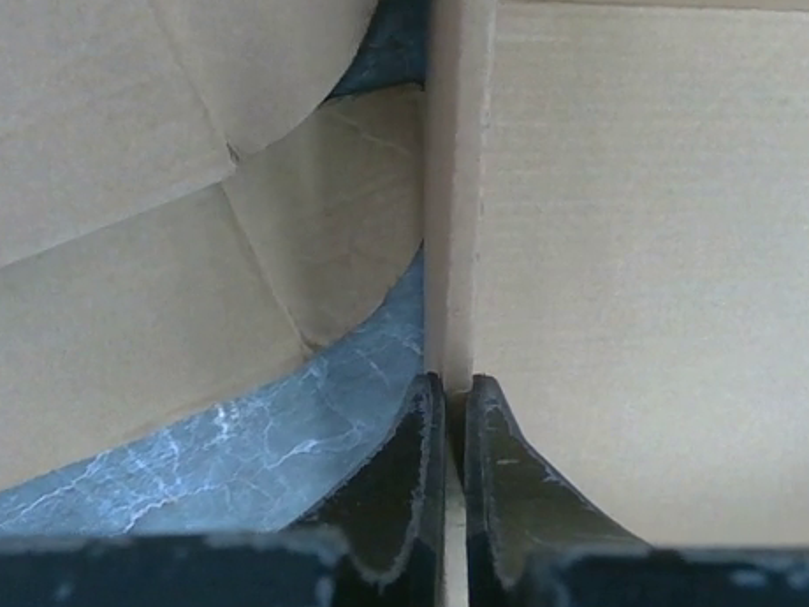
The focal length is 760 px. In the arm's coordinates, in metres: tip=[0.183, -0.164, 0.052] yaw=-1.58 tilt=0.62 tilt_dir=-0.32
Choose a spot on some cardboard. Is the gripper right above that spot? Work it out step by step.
Cardboard: at (37, 365)
Spot straight below the gripper: (422, 322)
Offset right in the picture ≈ -0.088 m
Offset up in the picture ≈ -0.002 m
Picture right, in the arm's axes = (cos(yaw), sin(yaw)) = (cos(-1.58), sin(-1.58)) = (-0.009, -1.000)
Picture up, in the arm's axes = (-sin(yaw), cos(yaw)) = (1.000, -0.009)
Move = offset right · picture right + offset up · picture up = -0.088 · (-0.009, -1.000) + (-0.002) · (1.000, -0.009) = (-0.001, 0.088) m
Target = tip + move = (0.183, -0.164) + (-0.001, 0.088) = (0.182, -0.076) m
Distance to move = √((-0.001)² + 0.088²) = 0.088 m
Lined up (within 0.02 m)? 0.088 ≥ 0.02, so no
